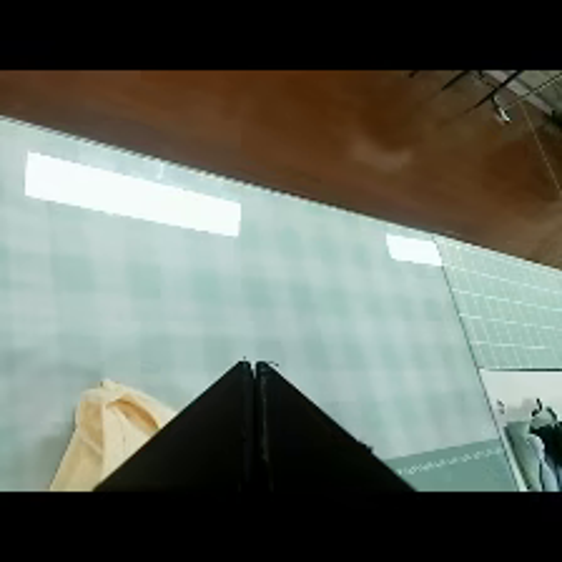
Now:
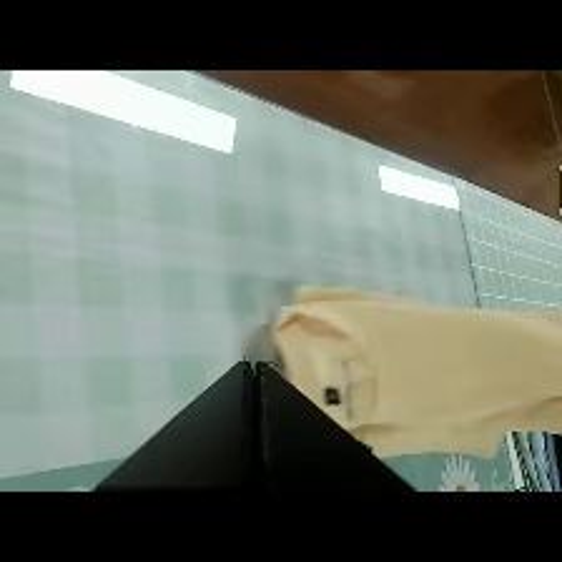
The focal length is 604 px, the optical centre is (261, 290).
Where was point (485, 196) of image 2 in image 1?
[466, 249]
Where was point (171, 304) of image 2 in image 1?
[157, 367]
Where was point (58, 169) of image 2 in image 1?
[49, 256]
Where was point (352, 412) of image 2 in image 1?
hidden
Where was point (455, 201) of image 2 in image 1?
[436, 257]
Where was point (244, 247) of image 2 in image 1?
[225, 312]
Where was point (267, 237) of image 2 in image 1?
[247, 301]
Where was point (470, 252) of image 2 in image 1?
[456, 303]
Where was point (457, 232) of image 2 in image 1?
[442, 285]
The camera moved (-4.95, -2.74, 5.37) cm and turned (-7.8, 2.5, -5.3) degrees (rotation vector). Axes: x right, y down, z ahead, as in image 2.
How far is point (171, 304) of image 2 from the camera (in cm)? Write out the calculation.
In image 1: (157, 367)
Lens distortion: small
Corrected for the turn = (157, 367) rotated by (7.8, -2.5, 5.3) degrees = (128, 274)
Disparity in x = 128 − 171 = -43 px
Pixels from centre = 128 − 261 = -133 px
Depth = (focal length × move right − pixels from centre × move ahead) ÷ disparity = (604 × (-4.95) − (-133) × 5.37) ÷ (-43) = (-2989.8 − (-714.21)) ÷ (-43) = -2275.59 ÷ (-43) = 52.9 cm
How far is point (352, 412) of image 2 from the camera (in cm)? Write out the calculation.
In image 1: hidden, so can't triangulate
Estimated depth ≈ 59.7 cm
